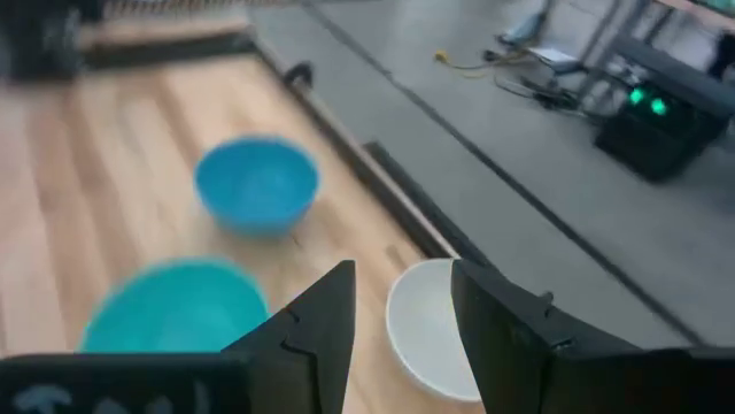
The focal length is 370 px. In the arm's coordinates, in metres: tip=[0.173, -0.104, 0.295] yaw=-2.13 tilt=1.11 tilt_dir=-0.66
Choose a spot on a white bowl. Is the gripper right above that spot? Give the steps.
White bowl: at (431, 328)
Where the gripper would land: below the picture
Offset right in the picture ~ 0.122 m
Offset up in the picture ~ 0.127 m
Picture right, in the arm's axes = (cos(yaw), sin(yaw)) = (cos(-2.13), sin(-2.13)) = (-0.531, -0.848)
Picture up, in the arm's axes = (-sin(yaw), cos(yaw)) = (0.848, -0.531)
Move = offset right * picture right + offset up * picture up = 0.122 * (-0.531, -0.848) + 0.127 * (0.848, -0.531) = (0.043, -0.171) m
Target = tip + move = (0.173, -0.104) + (0.043, -0.171) = (0.216, -0.275) m
Distance to move = sqrt(0.043**2 + (-0.171)**2) = 0.176 m
Lined up (within 0.02 m)? 0.176 >= 0.02, so no
